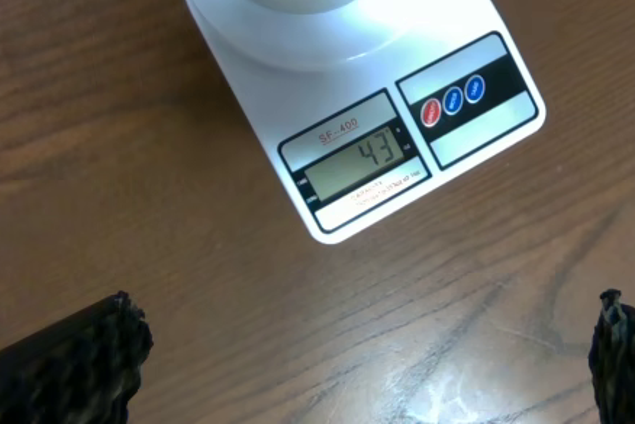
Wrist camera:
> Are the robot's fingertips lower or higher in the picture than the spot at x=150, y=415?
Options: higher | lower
higher
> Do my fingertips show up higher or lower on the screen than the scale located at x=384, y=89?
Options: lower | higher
lower
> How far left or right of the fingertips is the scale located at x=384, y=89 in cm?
Right: 0.6 cm
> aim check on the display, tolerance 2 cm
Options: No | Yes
No
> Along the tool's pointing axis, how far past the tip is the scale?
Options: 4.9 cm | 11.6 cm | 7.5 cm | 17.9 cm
17.9 cm
